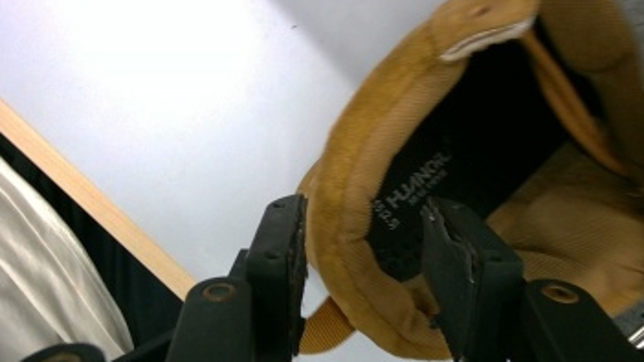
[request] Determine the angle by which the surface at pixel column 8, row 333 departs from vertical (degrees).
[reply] 68
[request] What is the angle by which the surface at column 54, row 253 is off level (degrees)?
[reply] 32
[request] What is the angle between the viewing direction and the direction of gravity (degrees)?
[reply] 6
